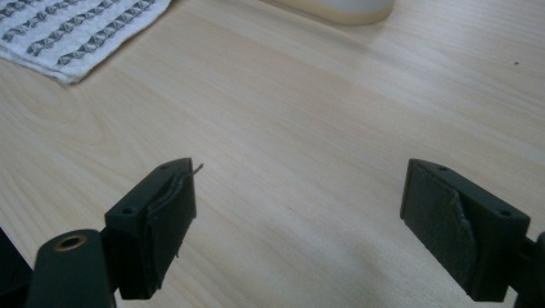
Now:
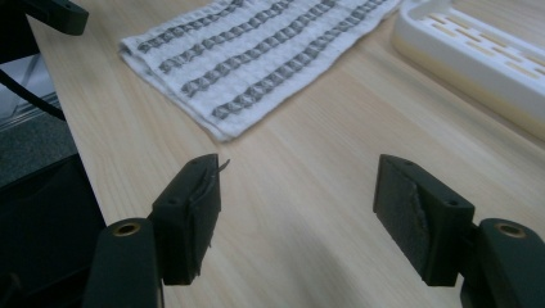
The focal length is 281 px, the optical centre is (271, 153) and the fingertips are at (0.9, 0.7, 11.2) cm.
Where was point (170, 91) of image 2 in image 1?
[16, 56]
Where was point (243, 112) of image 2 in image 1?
[86, 56]
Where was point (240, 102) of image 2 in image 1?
[85, 50]
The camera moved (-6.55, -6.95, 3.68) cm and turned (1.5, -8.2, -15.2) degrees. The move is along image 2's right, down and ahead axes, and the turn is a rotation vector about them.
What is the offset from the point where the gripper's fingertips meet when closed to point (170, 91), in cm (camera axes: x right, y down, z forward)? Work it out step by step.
Match in image 1: (16, 56)
Lens distortion: small
Without the rotation = (16, 56) rotated by (-1.5, 8.2, 15.2) degrees = (111, 22)
Parallax in y = 22 − 91 = -69 px
Pixels from centre = 22 − 153 = -131 px
Depth = (focal length × move down − pixels from centre × move ahead) / parallax = (281 × (-6.95) − (-131) × 3.68) / (-69) = (-1952.95 − (-482.08)) / (-69) = -1470.87 / (-69) = 21.3 cm
Right of the camera ≈ -7.8 cm
Down from the camera ≈ -4.8 cm
Offset = (right, down, depth) − fingertips = (-7.8, -4.8, 21.3) − (0.9, 0.7, 11.2) = (-8.7, -5.5, 10.1) cm
Between the fingers? no
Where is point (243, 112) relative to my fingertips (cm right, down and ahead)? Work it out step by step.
Match in image 1: (86, 56)
Lens distortion: small
Without the rotation = (86, 56) rotated by (-1.5, 8.2, 15.2) degrees = (167, 34)
Parallax in y = 34 − 112 = -78 px
Pixels from centre = 34 − 153 = -119 px
Depth = (focal length × move down − pixels from centre × move ahead) / parallax = (281 × (-6.95) − (-119) × 3.68) / (-78) = (-1952.95 − (-437.92)) / (-78) = -1515.03 / (-78) = 19.4 cm
Right of the camera = (x − centre x) × depth / focal length = (243 − 271) × 19.4 / 281 = -1.9 cm
Down from the camera = (y − centre y) × depth / focal length = (112 − 153) × 19.4 / 281 = -2.8 cm
Offset = (right, down, depth) − fingertips = (-1.9, -2.8, 19.4) − (0.9, 0.7, 11.2) = (-2.8, -3.5, 8.2) cm
Between the fingers? no
